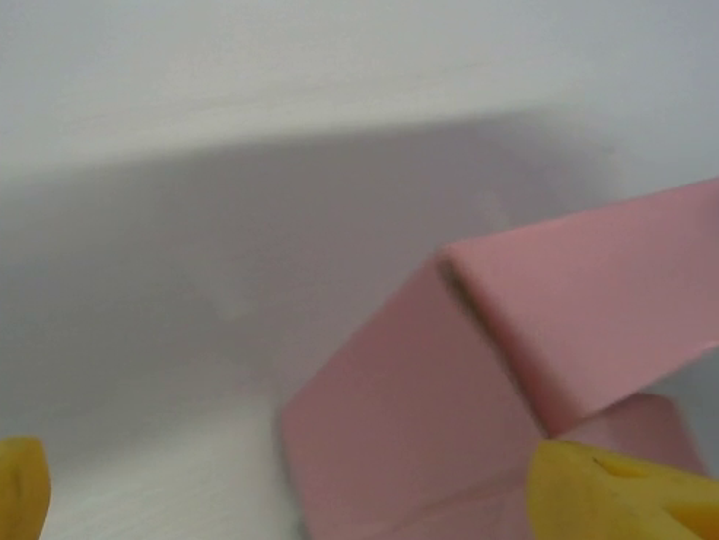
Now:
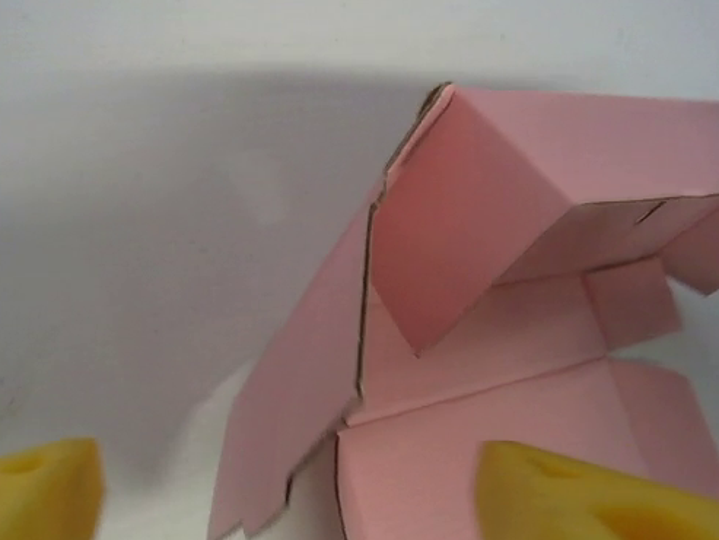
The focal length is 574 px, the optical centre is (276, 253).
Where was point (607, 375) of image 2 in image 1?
[596, 421]
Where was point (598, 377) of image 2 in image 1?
[588, 424]
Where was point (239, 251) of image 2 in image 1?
[208, 343]
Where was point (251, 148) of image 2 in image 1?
[214, 224]
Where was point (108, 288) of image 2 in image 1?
[68, 405]
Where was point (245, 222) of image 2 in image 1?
[213, 309]
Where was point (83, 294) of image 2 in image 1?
[41, 416]
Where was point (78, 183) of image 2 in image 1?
[27, 290]
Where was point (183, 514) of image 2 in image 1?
out of view
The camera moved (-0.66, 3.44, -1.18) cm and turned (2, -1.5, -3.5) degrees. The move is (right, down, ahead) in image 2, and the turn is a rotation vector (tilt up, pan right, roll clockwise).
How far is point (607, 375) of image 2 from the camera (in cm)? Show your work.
Match in image 1: (596, 421)
Lens distortion: small
With the camera's turn undone = (596, 421) rotated by (-2, 1.5, 3.5) degrees = (608, 466)
Parallax in y = 466 - 375 = 91 px
Pixels from centre = 466 - 253 = 213 px
Depth = (focal length × move down - pixels from centre × move ahead) / parallax = (574 × 3.44 - 213 × (-1.18)) / 91 = (1974.56 - (-251.34)) / 91 = 2225.9 / 91 = 24.5 cm
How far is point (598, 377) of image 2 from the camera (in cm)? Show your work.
Match in image 1: (588, 424)
Lens distortion: small
With the camera's turn undone = (588, 424) rotated by (-2, 1.5, 3.5) degrees = (600, 469)
Parallax in y = 469 - 377 = 92 px
Pixels from centre = 469 - 253 = 216 px
Depth = (focal length × move down - pixels from centre × move ahead) / parallax = (574 × 3.44 - 216 × (-1.18)) / 92 = (1974.56 - (-254.88)) / 92 = 2229.44 / 92 = 24.2 cm
